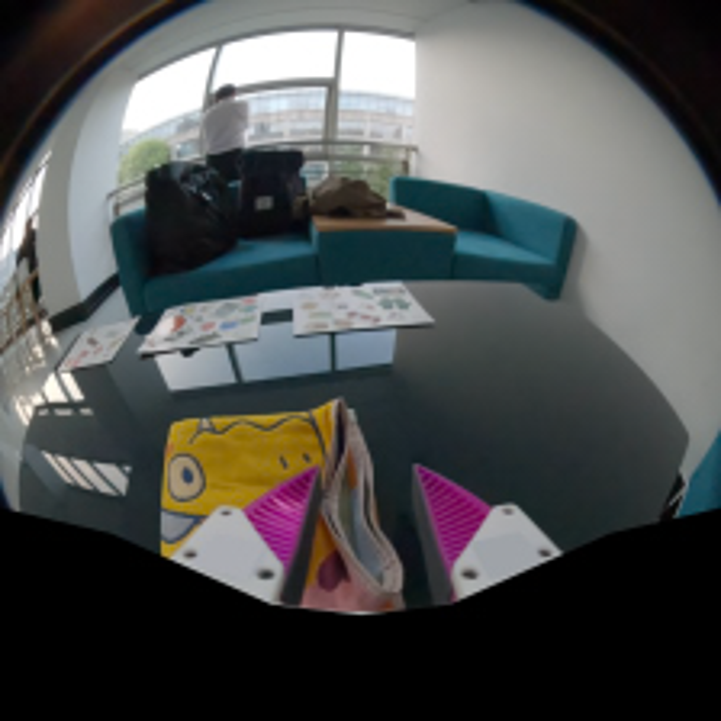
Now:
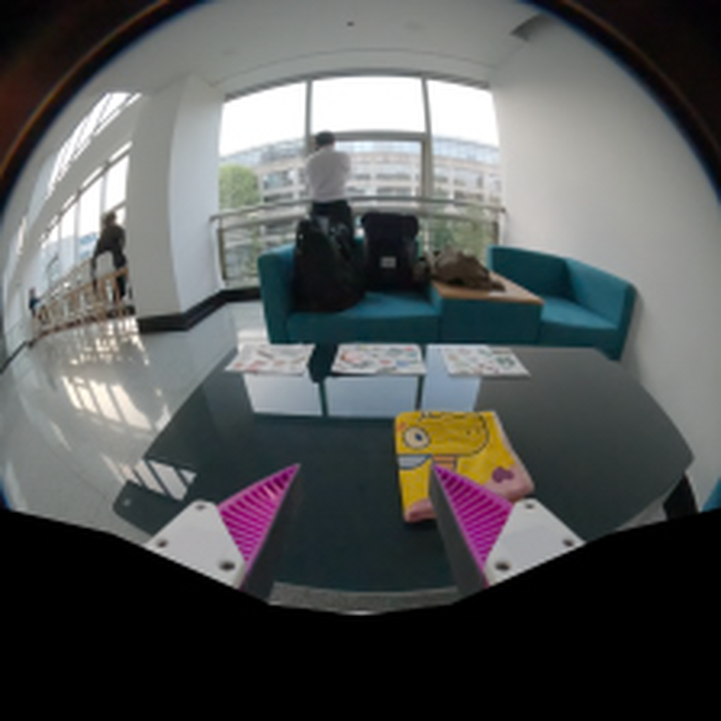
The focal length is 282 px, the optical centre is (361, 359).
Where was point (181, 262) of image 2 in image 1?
[79, 248]
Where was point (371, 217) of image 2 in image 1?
[248, 156]
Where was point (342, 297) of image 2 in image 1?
[200, 250]
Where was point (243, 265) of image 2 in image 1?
hidden
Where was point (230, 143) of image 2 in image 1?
[138, 117]
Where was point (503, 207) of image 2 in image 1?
[415, 146]
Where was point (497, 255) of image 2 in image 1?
[401, 188]
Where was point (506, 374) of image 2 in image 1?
[394, 324]
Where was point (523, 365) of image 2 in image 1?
[422, 307]
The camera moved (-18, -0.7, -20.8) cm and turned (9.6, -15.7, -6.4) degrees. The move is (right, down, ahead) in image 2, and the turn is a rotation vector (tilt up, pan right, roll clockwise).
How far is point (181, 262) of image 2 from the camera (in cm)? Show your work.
In image 1: (79, 248)
Lens distortion: too large to triangulate
Depth ~ 226.9 cm
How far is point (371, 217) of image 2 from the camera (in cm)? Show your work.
In image 1: (248, 156)
Lens distortion: too large to triangulate
Depth ~ 137.6 cm
